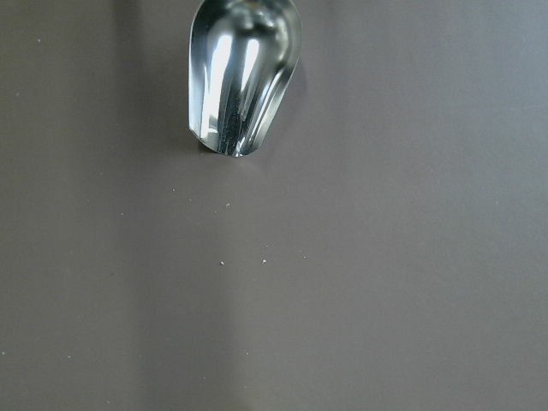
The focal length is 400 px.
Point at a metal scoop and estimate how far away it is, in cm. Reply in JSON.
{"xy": [242, 77], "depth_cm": 35.9}
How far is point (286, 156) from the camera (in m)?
0.376
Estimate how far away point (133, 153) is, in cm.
38.2
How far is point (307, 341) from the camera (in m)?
0.370
